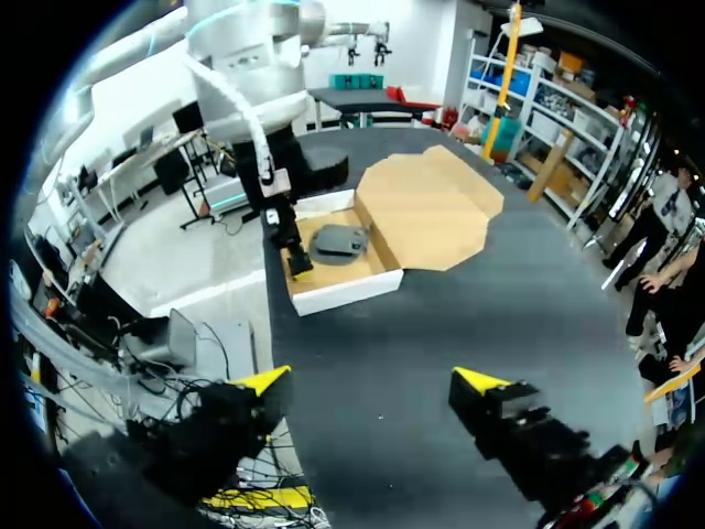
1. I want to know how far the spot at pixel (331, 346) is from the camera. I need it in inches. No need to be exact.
11 inches
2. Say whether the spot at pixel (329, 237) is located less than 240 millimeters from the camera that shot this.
no
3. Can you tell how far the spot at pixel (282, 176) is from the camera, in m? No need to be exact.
0.19 meters
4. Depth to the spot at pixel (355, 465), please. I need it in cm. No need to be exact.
19 centimeters
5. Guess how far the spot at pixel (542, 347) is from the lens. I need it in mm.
277 millimeters
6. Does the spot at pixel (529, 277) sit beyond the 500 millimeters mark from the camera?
no
